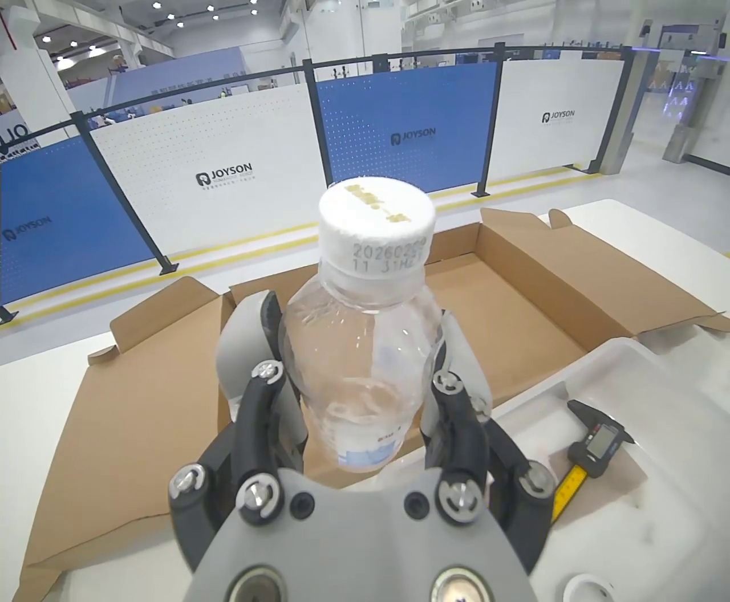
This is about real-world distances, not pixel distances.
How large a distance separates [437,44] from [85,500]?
12.189 feet

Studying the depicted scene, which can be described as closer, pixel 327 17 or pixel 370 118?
pixel 370 118

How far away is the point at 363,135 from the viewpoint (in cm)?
209.3

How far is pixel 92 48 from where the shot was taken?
2.093m

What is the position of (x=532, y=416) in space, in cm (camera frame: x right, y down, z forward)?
(19.9, 11.8, 30.8)

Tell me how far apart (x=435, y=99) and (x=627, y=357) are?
248.4 centimetres

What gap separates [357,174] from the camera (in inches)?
89.64

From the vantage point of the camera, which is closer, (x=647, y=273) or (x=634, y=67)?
(x=647, y=273)

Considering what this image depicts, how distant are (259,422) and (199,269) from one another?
2.497 m

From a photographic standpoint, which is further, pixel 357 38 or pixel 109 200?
pixel 357 38

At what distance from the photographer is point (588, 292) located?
362 millimetres

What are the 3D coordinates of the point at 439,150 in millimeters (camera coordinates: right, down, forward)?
(687, -1420, 2320)

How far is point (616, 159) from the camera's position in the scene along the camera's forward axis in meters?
2.588

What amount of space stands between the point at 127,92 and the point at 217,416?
3.016 m

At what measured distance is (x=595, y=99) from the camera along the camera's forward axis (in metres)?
2.313

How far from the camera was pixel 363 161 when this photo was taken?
222.6cm

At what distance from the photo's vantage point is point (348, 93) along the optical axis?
1886 mm

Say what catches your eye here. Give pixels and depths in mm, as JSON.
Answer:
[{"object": "bottle", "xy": [374, 229], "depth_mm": 75}]
